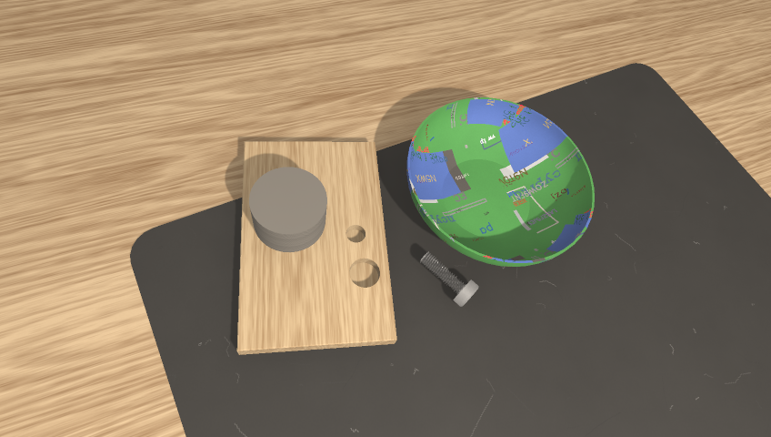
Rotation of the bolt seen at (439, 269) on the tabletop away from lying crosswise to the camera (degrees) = 42
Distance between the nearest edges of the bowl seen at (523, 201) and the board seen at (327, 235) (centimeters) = 1.8
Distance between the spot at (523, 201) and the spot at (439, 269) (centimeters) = 7.9
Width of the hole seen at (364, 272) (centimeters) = 1.7
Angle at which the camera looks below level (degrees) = 62
